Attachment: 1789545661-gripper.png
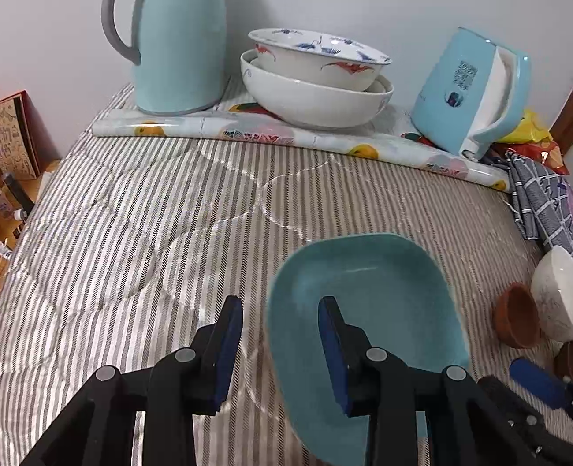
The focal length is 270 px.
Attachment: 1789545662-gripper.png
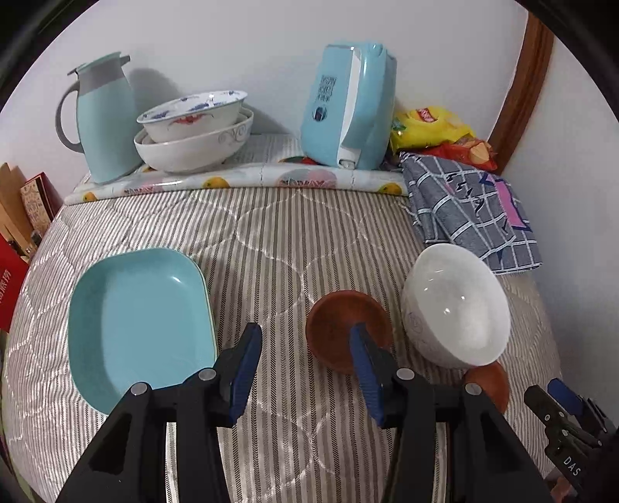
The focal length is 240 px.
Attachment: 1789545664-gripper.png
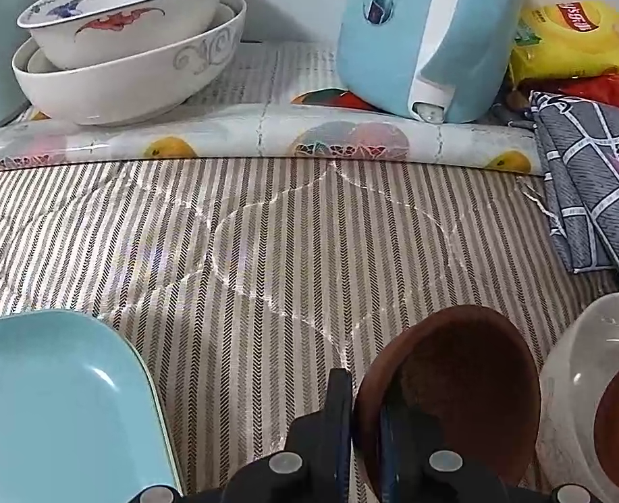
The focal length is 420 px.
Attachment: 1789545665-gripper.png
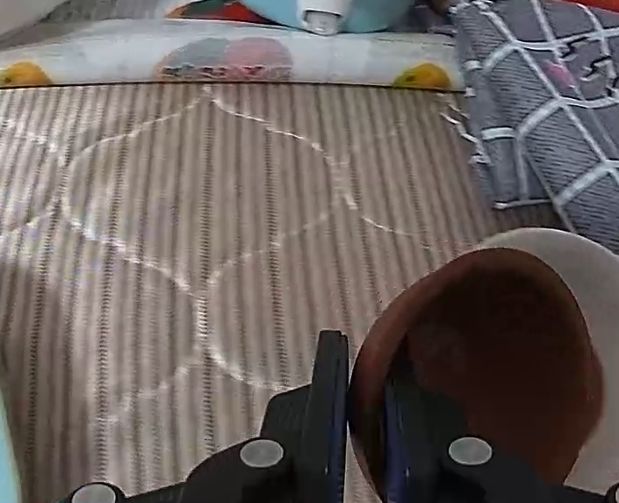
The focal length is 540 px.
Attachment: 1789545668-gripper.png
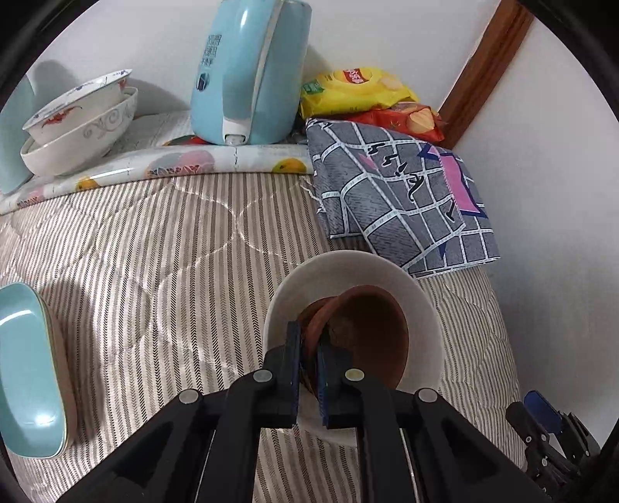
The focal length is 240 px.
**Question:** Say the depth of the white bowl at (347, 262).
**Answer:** about 0.156 m

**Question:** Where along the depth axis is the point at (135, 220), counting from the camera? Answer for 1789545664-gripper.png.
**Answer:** about 0.249 m

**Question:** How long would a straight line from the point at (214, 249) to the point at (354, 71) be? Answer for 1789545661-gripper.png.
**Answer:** about 0.225 m

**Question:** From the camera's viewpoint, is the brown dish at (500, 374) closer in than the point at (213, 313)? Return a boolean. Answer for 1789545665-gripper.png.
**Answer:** true

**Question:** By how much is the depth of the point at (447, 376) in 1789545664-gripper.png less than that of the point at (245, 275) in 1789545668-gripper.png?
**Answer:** 0.066 m

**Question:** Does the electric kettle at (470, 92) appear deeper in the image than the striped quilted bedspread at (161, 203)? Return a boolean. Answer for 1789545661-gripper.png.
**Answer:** true

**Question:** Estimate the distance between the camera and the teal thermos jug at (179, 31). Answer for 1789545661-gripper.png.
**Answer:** about 0.220 m

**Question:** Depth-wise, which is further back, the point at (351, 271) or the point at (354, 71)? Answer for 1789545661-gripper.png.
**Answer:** the point at (354, 71)

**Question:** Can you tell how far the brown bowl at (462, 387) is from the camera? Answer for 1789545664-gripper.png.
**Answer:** about 0.126 m

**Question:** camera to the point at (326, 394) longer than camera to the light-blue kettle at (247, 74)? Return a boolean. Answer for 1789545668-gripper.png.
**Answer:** false

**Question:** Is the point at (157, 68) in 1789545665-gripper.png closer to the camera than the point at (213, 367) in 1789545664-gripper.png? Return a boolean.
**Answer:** false

